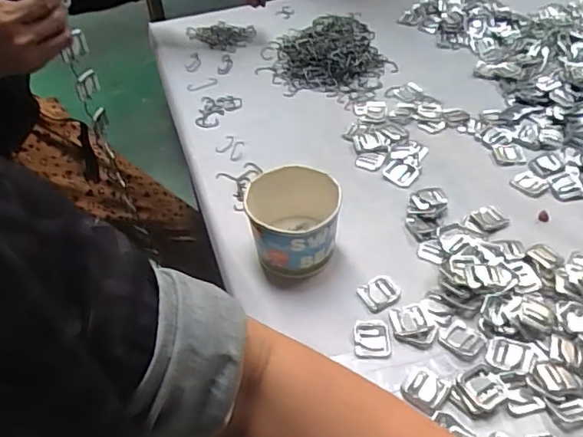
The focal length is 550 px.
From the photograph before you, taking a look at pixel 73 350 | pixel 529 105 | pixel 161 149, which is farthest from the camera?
pixel 161 149

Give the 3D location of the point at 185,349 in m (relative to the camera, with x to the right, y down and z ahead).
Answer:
(-0.055, 0.068, 0.287)

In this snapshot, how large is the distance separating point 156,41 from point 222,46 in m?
0.11

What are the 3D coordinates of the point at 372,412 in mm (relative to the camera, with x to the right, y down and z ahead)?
(49, 118, 337)

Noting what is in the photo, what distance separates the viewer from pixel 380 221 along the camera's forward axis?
603 millimetres

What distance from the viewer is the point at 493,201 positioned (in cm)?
60.6

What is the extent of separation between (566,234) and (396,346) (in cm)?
22.9

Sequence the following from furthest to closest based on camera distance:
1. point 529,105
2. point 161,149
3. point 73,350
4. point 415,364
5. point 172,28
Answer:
point 161,149 → point 172,28 → point 529,105 → point 415,364 → point 73,350

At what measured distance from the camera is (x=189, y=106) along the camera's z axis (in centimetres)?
75.9

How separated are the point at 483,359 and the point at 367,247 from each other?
6.43 inches

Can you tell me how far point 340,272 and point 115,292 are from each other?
1.059ft

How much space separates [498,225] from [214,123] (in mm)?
381

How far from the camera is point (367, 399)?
1.119ft

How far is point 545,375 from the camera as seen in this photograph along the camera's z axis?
0.46m

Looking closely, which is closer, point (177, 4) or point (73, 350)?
point (73, 350)

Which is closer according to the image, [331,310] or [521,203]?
[331,310]

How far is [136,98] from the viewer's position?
7.046ft

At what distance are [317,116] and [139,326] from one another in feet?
1.67

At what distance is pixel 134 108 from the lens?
217.9cm

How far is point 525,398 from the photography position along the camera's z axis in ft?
1.48

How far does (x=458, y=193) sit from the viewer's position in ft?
2.01

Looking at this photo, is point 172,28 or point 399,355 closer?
point 399,355

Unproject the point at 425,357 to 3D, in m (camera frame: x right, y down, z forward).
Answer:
(0.116, 0.121, 0.480)
